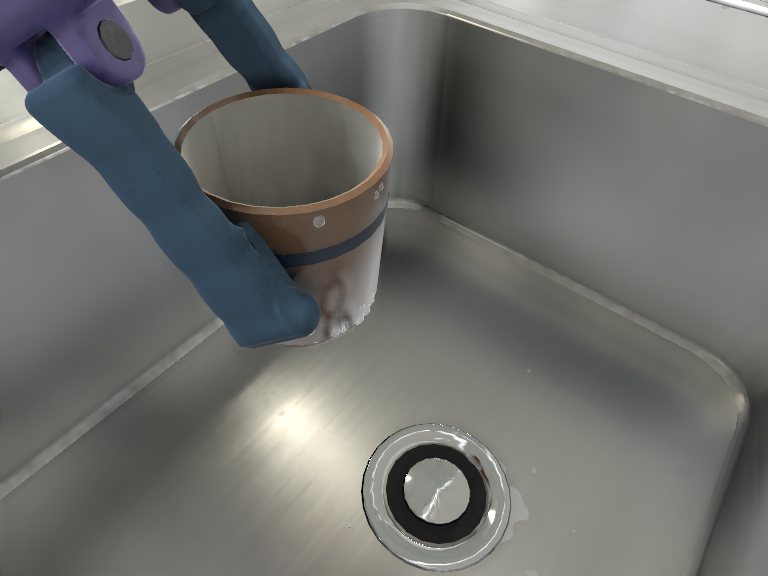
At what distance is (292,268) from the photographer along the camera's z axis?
0.175m

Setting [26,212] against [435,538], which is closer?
[26,212]

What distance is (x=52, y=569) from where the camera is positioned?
0.981ft

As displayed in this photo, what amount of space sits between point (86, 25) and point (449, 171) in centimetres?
38.1

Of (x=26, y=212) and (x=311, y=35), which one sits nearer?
(x=26, y=212)

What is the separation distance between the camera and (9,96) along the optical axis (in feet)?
0.985

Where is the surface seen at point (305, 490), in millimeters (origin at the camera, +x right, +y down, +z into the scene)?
(-48, 123, 335)

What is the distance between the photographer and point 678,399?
0.392 meters

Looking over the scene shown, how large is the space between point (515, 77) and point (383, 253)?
173 mm

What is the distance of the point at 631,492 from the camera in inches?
13.55

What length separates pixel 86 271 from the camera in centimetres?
30.9

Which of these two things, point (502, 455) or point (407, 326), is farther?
point (407, 326)

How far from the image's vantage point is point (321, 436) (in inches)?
14.13

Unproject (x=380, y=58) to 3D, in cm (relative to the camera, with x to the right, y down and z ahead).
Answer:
(-0.3, -17.9, 43.0)

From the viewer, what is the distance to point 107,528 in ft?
1.031

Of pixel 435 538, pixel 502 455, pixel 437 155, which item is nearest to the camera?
pixel 435 538

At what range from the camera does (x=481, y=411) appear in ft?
1.238

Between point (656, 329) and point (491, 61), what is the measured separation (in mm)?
241

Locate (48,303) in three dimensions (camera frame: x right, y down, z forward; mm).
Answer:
(-182, 8, 299)

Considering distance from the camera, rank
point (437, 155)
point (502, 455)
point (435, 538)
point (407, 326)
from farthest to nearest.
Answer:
point (437, 155)
point (407, 326)
point (502, 455)
point (435, 538)

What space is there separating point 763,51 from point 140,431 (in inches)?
19.58

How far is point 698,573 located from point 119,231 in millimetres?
380

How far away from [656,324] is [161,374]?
373 mm
